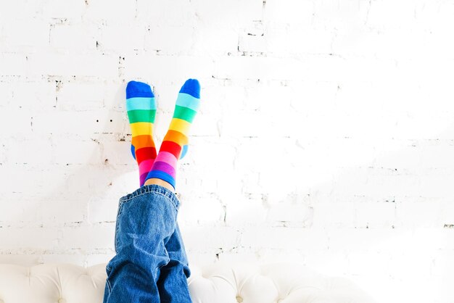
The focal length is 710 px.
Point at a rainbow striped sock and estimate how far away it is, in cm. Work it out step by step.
Location: (178, 133)
Edge pixels: (162, 179), (195, 79)
Apparent size = √((195 − 162)² + (179 − 79)²) = 105 px
True size ≈ 31.6 cm
Distance from the camera = focal length × true size ÷ apparent size = 710 × 31.6 ÷ 105 = 213.7 cm
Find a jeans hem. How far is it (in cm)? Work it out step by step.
Location: (152, 190)
Edge pixels: (120, 198), (175, 195)
Apparent size = √((175 − 120)² + (198 − 195)²) = 55 px
True size ≈ 15.5 cm
Distance from the camera = focal length × true size ÷ apparent size = 710 × 15.5 ÷ 55 = 200.1 cm
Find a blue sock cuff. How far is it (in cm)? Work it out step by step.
Location: (161, 177)
Edge pixels: (148, 173), (174, 180)
Apparent size = √((174 − 148)² + (180 − 173)²) = 27 px
True size ≈ 8.0 cm
Distance from the camera = focal length × true size ÷ apparent size = 710 × 8.0 ÷ 27 = 210.4 cm
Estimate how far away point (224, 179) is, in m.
2.234
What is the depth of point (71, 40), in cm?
207.9
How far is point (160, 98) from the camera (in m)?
2.154
